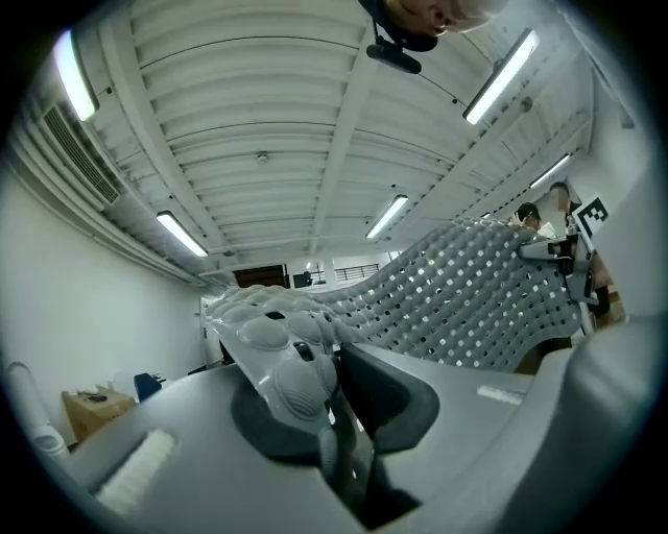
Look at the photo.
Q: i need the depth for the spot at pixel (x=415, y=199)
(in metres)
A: Close to 2.56 m.
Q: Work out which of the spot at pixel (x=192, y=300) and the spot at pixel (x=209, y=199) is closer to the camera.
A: The spot at pixel (x=209, y=199).
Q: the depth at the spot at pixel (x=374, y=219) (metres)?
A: Approximately 2.96 m.
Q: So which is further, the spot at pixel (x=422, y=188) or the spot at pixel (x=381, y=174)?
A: I'd go with the spot at pixel (x=422, y=188).
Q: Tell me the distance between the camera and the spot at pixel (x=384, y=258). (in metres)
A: 4.53 m or so.
